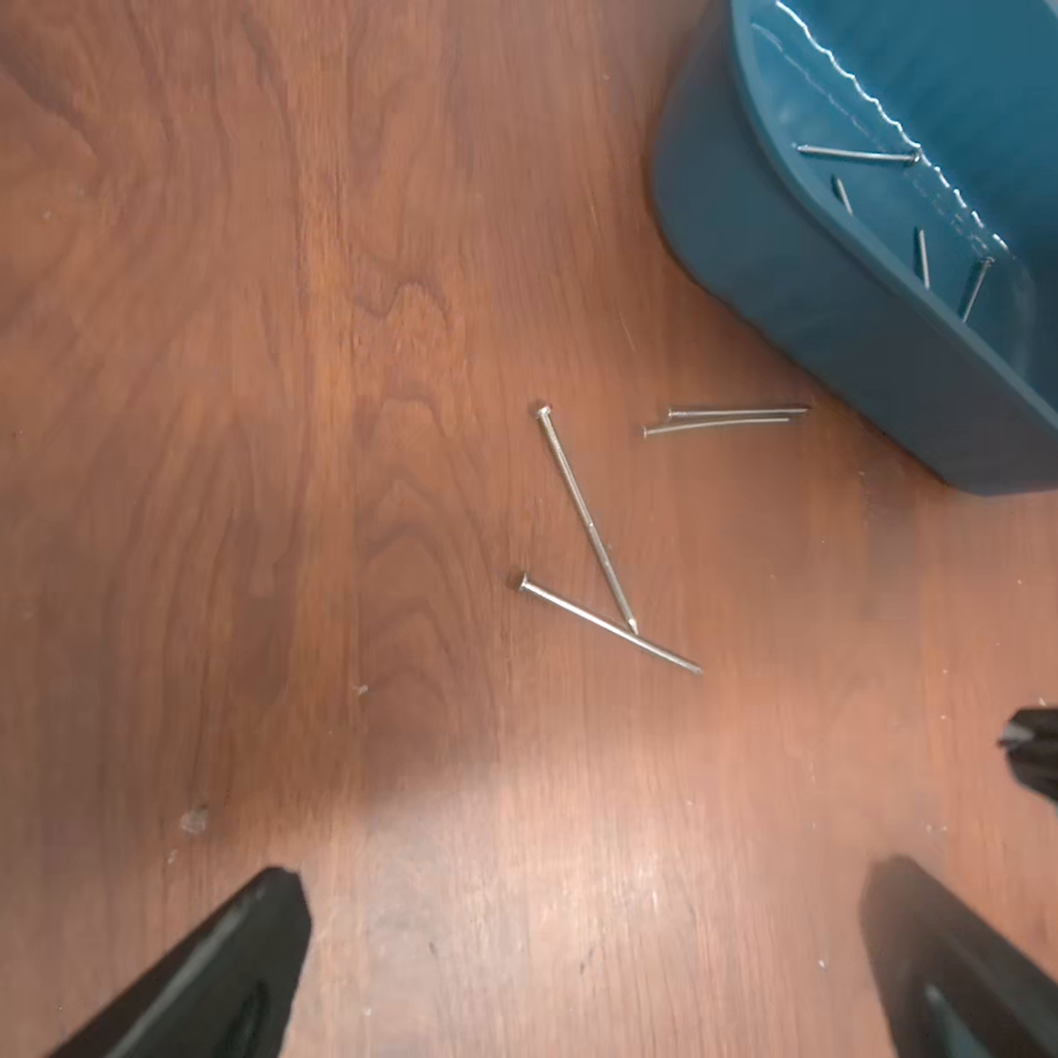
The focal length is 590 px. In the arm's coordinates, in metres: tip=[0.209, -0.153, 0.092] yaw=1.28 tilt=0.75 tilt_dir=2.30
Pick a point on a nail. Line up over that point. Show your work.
Nail: pixel (543, 413)
Going straight down, the gripper lands at: (467, 769)
Offset right in the image: about 0.021 m
Offset up in the image: about 0.100 m
Image right, in the arm's axes = (cos(yaw), sin(yaw)) = (cos(1.28), sin(1.28)) = (0.287, 0.958)
Image up, in the arm's axes = (-sin(yaw), cos(yaw)) = (-0.958, 0.287)
Move = offset right * image right + offset up * image up = 0.021 * (0.287, 0.958) + 0.100 * (-0.958, 0.287) = (-0.090, 0.049) m
Target = tip + move = (0.209, -0.153) + (-0.090, 0.049) = (0.119, -0.104) m
Distance to move = sqrt((-0.090)^2 + 0.049^2) = 0.102 m
Lined up before the move (within 0.02 m)? 0.102 >= 0.02, so no
